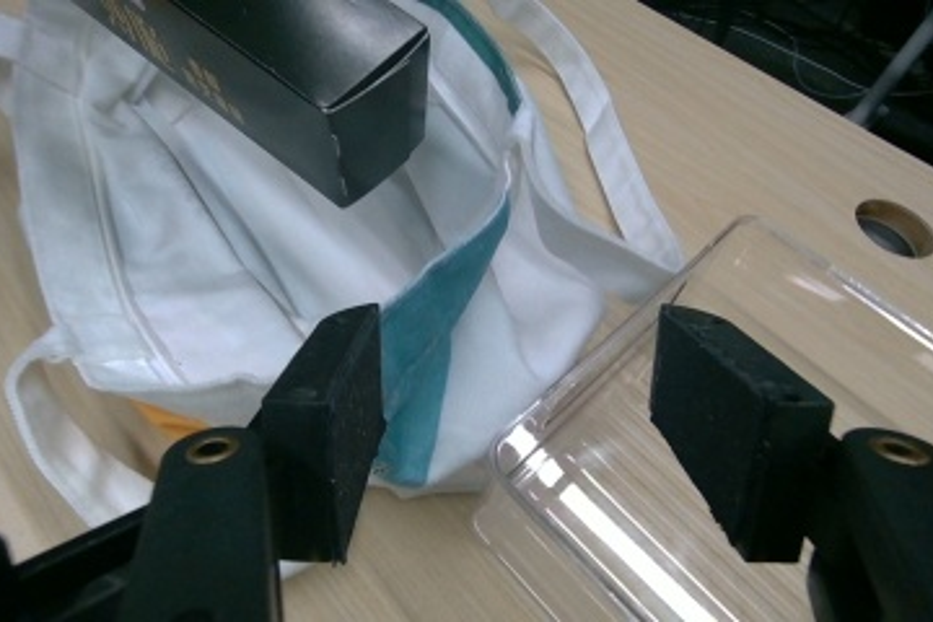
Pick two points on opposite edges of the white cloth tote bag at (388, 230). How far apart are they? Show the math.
Real size ≈ 29.3 cm
Endpoints: (37, 265), (653, 205)
Apparent size = √((653 − 37)² + (265 − 205)²) = 619 px
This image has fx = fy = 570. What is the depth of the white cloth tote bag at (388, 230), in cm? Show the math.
Depth = focal length × real size ÷ apparent size = 570 × 29.3 ÷ 619 = 27.0 cm
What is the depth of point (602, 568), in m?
0.22
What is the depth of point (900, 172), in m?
0.38
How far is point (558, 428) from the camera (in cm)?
24.9
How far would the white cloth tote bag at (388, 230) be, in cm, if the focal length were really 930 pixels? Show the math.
Depth = focal length × real size ÷ apparent size = 930 × 29.3 ÷ 619 = 44.0 cm
